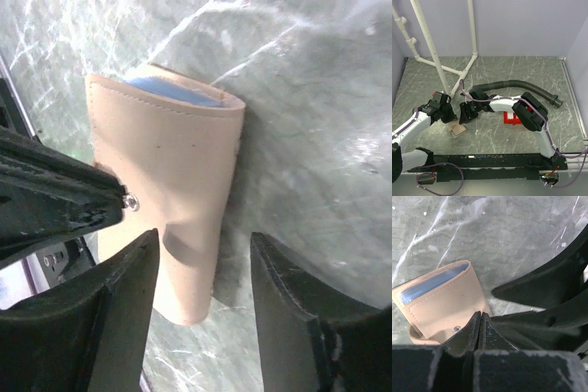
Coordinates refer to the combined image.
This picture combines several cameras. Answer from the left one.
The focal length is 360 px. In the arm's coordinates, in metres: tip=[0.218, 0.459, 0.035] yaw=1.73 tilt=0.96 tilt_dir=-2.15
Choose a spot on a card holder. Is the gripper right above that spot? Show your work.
Card holder: at (175, 172)
Going straight down, the gripper lands at: (204, 238)
Gap right in the picture ≈ -0.003 m
Gap up in the picture ≈ 0.030 m
Picture right, in the arm's axes = (cos(yaw), sin(yaw)) = (cos(1.73), sin(1.73)) = (-0.159, 0.987)
Picture up, in the arm's axes = (-sin(yaw), cos(yaw)) = (-0.987, -0.159)
Move = gap right · picture right + gap up · picture up = -0.003 · (-0.159, 0.987) + 0.030 · (-0.987, -0.159) = (-0.029, -0.008) m
Target = tip + move = (0.218, 0.459) + (-0.029, -0.008) = (0.189, 0.451) m
Distance to move = √((-0.029)² + (-0.008)²) = 0.030 m
Lined up (within 0.02 m)? 0.030 ≥ 0.02, so no
